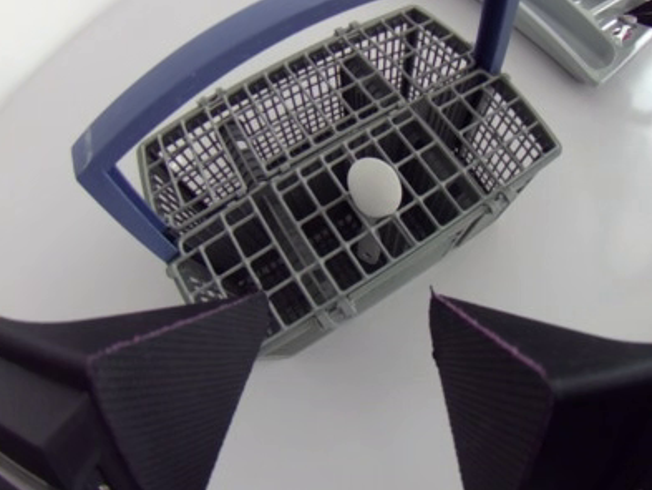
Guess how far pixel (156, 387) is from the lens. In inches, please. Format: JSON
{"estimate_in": 2.4}
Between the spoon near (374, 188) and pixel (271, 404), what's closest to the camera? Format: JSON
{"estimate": "spoon near (374, 188)"}
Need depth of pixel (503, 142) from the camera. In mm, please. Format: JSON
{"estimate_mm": 193}
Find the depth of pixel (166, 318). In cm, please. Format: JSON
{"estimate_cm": 7.1}
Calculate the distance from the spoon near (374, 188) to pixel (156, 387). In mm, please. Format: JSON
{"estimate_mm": 127}
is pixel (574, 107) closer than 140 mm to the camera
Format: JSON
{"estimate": false}
